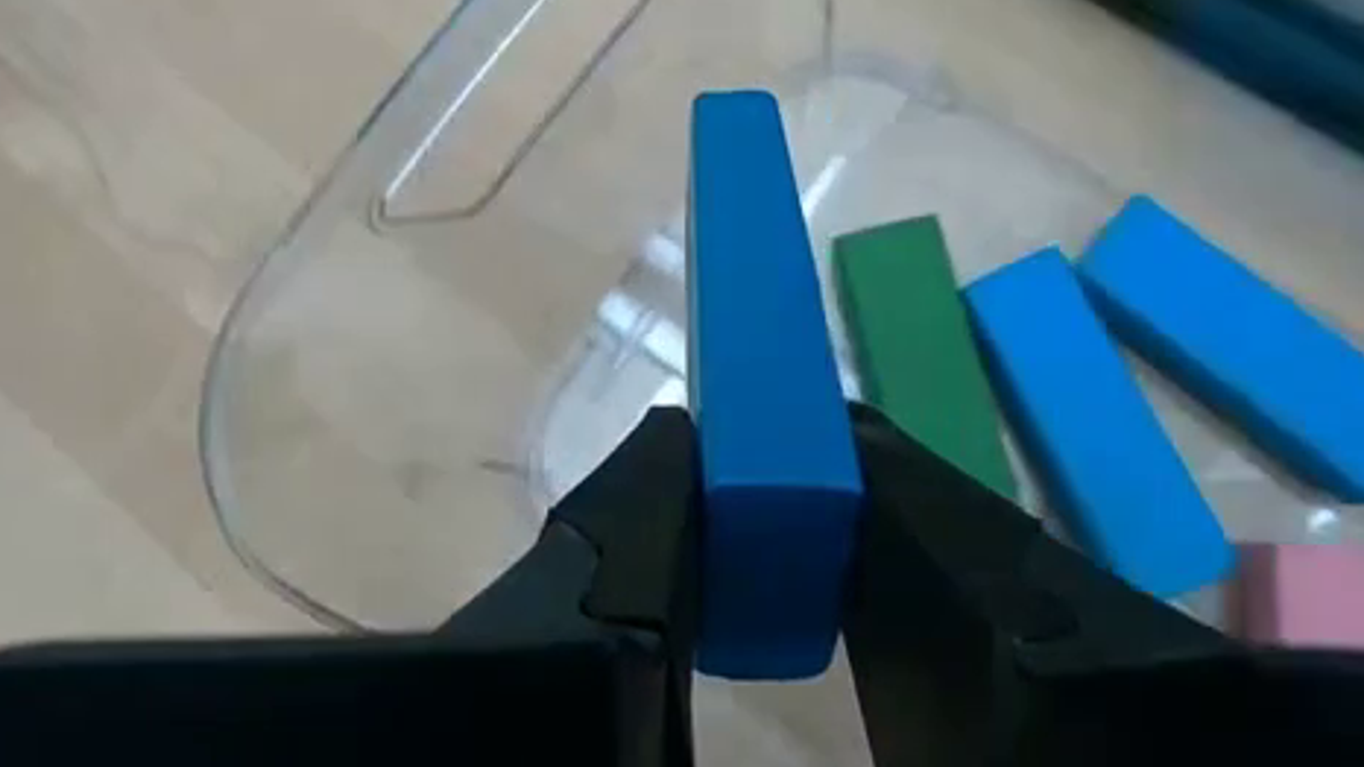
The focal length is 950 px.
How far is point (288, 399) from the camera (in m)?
0.238
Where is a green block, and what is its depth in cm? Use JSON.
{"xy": [897, 285], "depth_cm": 21.0}
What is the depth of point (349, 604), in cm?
22.4
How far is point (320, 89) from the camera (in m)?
0.259
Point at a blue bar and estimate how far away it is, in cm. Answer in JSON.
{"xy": [780, 464], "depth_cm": 8.4}
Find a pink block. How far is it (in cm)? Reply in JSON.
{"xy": [1324, 595], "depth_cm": 18.8}
